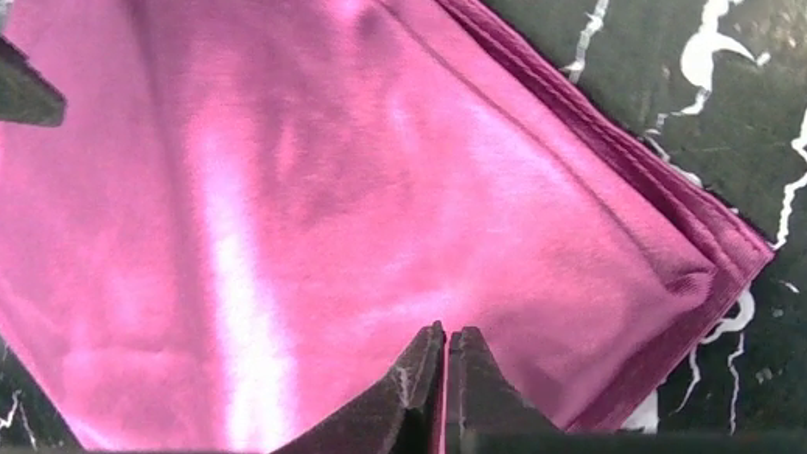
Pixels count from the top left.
(1) how far do the fingers have to go forward to get to the cloth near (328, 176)
Solution: 57mm
(2) hand lined up w/ the cloth to within 50mm? (yes/no)
Solution: yes
